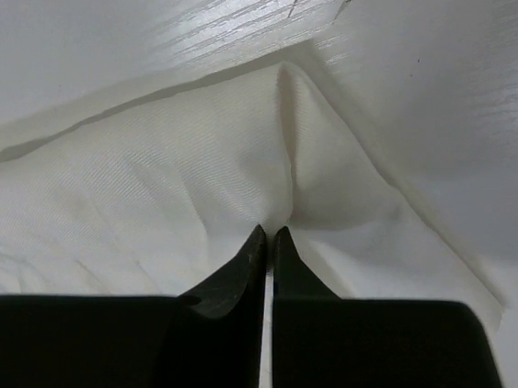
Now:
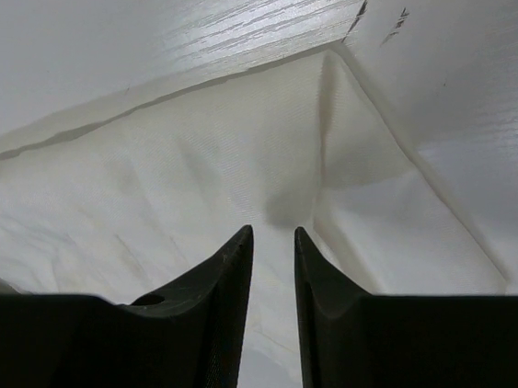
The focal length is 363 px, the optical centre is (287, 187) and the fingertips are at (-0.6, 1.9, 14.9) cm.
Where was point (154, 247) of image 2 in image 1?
[121, 272]
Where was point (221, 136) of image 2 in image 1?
[176, 155]
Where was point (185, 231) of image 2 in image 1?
[152, 255]
